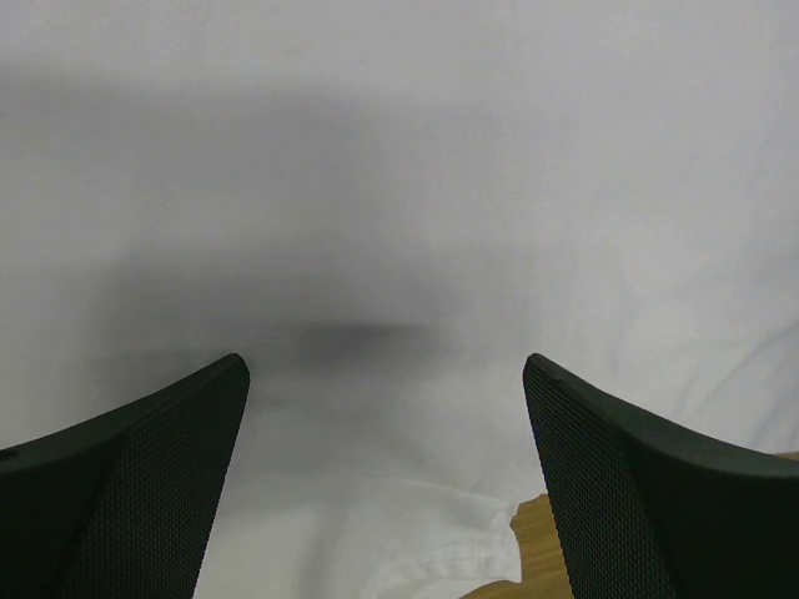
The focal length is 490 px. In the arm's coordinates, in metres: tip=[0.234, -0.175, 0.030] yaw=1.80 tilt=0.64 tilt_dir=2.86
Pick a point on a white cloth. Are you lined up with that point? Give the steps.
White cloth: pixel (383, 200)
Where the gripper would land if it went straight down: (365, 345)
Offset right in the picture: about 0.006 m
Offset up in the picture: about 0.048 m
Picture right, in the arm's axes = (cos(yaw), sin(yaw)) = (cos(1.80), sin(1.80)) = (-0.227, 0.974)
Picture up, in the arm's axes = (-sin(yaw), cos(yaw)) = (-0.974, -0.227)
Move = offset right * picture right + offset up * picture up = 0.006 * (-0.227, 0.974) + 0.048 * (-0.974, -0.227) = (-0.048, -0.005) m
New position = tip + move = (0.234, -0.175) + (-0.048, -0.005) = (0.186, -0.180) m
Distance to move = sqrt((-0.048)^2 + (-0.005)^2) = 0.048 m
Lined up (within 0.02 m)? 0.048 >= 0.02, so no
